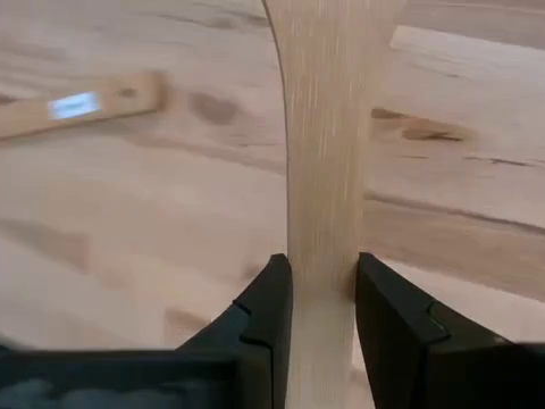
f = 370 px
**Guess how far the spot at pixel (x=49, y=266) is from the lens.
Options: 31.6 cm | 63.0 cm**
31.6 cm

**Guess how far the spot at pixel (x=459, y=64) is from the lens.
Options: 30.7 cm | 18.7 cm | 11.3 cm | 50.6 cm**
18.7 cm

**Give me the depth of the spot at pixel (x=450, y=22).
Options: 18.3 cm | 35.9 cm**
18.3 cm

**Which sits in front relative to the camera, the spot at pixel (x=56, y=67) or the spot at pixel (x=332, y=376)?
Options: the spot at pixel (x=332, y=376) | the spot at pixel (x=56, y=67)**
the spot at pixel (x=332, y=376)

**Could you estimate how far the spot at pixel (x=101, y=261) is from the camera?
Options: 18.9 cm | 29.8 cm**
29.8 cm

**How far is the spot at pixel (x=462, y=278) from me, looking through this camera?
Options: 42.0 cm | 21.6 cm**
21.6 cm

